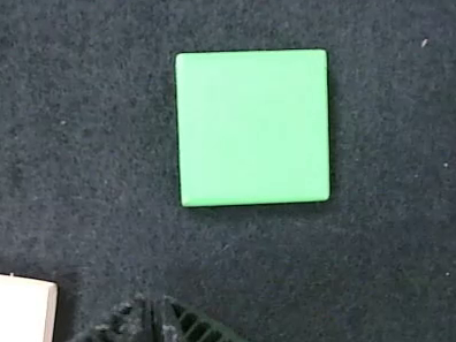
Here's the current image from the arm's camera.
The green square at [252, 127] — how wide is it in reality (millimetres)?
roughly 36 millimetres

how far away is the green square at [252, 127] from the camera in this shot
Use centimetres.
roughly 12.4 centimetres

